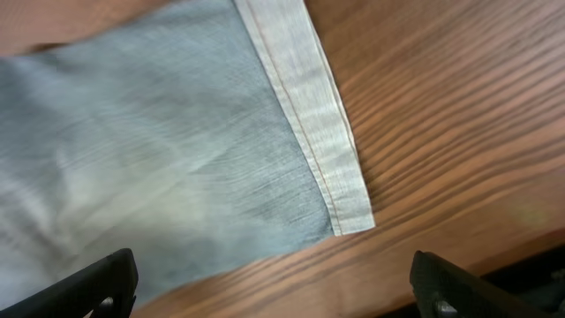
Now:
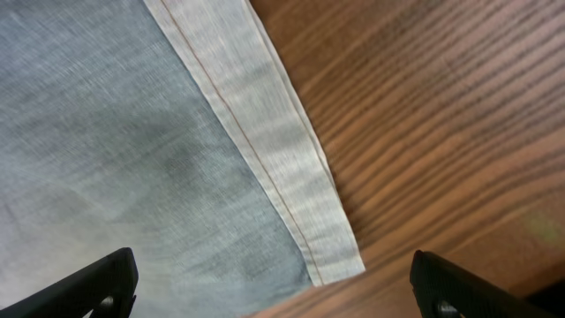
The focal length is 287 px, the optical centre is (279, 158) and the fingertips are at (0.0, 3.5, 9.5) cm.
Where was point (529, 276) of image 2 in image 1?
[508, 249]
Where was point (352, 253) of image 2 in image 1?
[366, 211]
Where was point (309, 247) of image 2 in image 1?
[334, 204]
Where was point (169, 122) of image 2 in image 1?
[246, 103]
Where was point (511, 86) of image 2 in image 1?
[500, 94]
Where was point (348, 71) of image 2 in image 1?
[376, 76]
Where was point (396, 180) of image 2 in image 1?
[405, 160]
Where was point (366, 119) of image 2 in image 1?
[387, 112]
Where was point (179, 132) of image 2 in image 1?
[252, 111]
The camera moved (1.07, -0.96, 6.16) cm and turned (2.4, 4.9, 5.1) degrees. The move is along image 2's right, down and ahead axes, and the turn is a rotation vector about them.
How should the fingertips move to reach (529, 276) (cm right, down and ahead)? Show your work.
Match in image 1: (508, 249)
Lens distortion: small
Without the rotation = (508, 249) rotated by (-2.4, -4.9, -5.1) degrees = (480, 238)
Parallax in x = 480 − 529 = -49 px
Pixels from centre = 480 − 279 = 201 px
Depth = (focal length × move right − pixels from centre × move ahead) / parallax = (287 × 1.07 − 201 × 6.16) / (-49) = (307.09 − 1238.16) / (-49) = -931.07 / (-49) = 19.0 cm
Right of the camera ≈ 16.7 cm
Down from the camera ≈ 8.0 cm
Offset = (right, down, depth) − fingertips = (16.7, 8.0, 19.0) − (0.0, 3.5, 9.5) = (16.7, 4.5, 9.5) cm
Between the fingers? no
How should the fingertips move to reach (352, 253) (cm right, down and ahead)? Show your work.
Match in image 1: (366, 211)
Lens distortion: small
Without the rotation = (366, 211) rotated by (-2.4, -4.9, -5.1) degrees = (345, 215)
Parallax in y = 215 − 253 = -38 px
Pixels from centre = 215 − 158 = 57 px
Depth = (focal length × move down − pixels from centre × move ahead) / parallax = (287 × (-0.96) − 57 × 6.16) / (-38) = (-275.52 − 351.12) / (-38) = -626.64 / (-38) = 16.5 cm
Right of the camera = (x − centre x) × depth / focal length = (352 − 279) × 16.5 / 287 = 4.2 cm
Down from the camera = (y − centre y) × depth / focal length = (253 − 158) × 16.5 / 287 = 5.5 cm
Offset = (right, down, depth) − fingertips = (4.2, 5.5, 16.5) − (0.0, 3.5, 9.5) = (4.2, 2.0, 7.0) cm
Between the fingers? no
